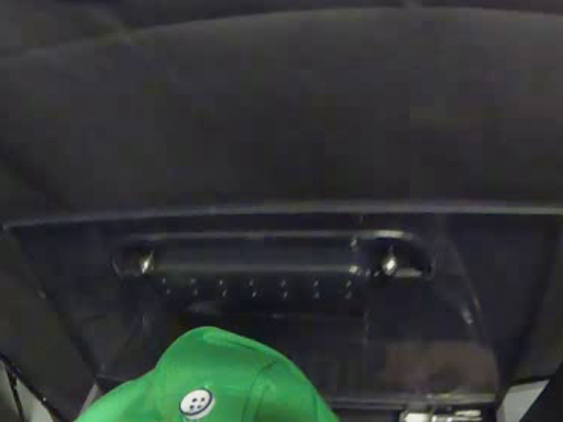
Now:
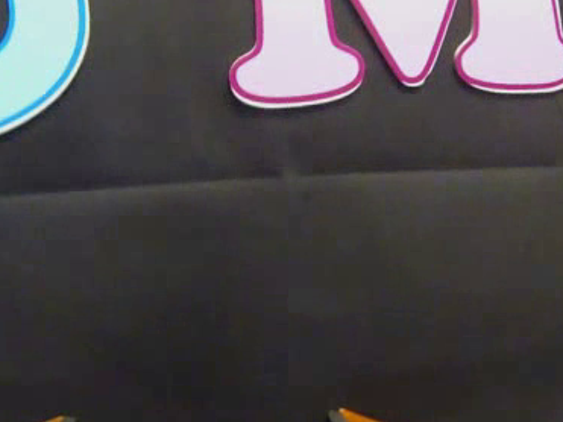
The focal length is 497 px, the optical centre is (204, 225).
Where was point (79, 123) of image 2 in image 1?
out of view
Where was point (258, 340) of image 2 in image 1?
[387, 152]
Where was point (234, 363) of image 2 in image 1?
[366, 172]
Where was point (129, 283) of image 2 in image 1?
[280, 97]
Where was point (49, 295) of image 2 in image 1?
[211, 110]
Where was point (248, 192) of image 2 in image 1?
[378, 21]
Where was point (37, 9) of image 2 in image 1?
out of view
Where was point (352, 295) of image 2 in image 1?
[465, 115]
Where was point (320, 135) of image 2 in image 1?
out of view
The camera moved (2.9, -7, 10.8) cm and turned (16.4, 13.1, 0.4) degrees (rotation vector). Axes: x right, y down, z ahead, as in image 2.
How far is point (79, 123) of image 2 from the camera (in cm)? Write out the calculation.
In image 1: out of view, so can't triangulate
Depth ≈ 41.9 cm
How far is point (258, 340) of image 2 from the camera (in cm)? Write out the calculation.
In image 1: (387, 152)
Lens distortion: too large to triangulate
Depth ≈ 50.1 cm
